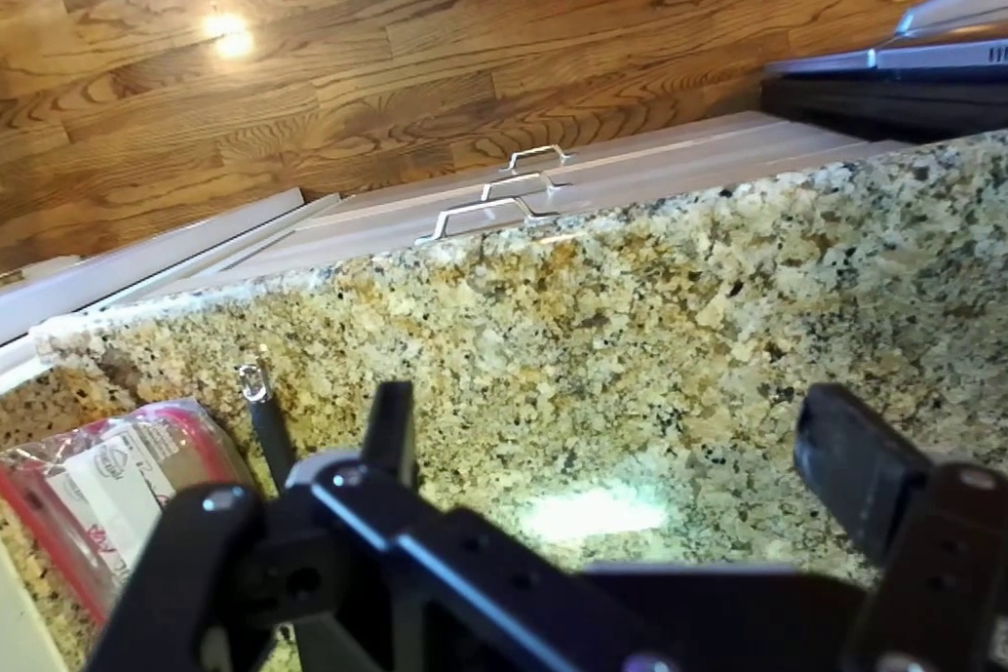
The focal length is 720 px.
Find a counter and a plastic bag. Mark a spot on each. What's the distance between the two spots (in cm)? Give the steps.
Counter: at (678, 293), depth ≈ 50.4 cm
Plastic bag: at (123, 479), depth ≈ 54.5 cm
Offset across the image ≈ 43.3 cm
Depth offset = 54.5 - 50.4 = 4.1 cm
Straight-line distance = sqrt(offset across the image^2 + depth offset^2) = sqrt(43.3^2 + 4.1^2) = 43.5 cm
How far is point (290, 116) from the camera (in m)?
1.467
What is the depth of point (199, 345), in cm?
57.7
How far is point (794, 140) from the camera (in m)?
0.763
